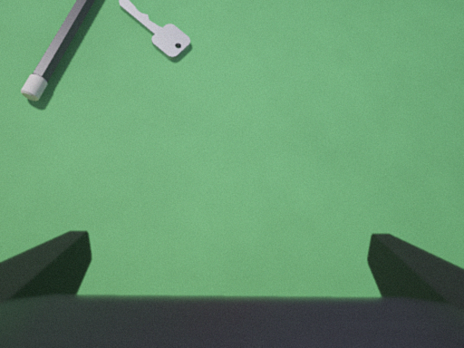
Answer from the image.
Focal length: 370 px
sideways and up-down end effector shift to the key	2 inches to the left / 2 inches up.
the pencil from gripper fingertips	6 inches.
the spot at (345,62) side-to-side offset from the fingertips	3 inches to the right.
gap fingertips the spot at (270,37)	7 inches.
